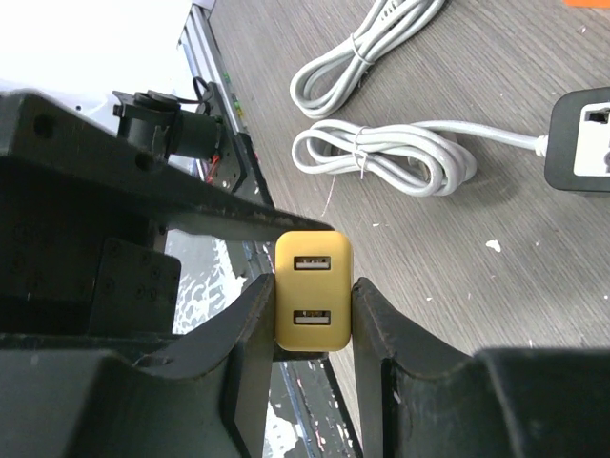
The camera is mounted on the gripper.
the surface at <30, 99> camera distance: 12.4 centimetres
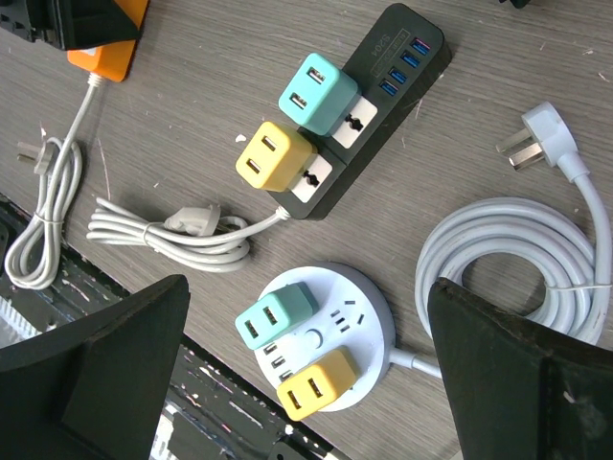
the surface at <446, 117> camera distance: 28.6 centimetres
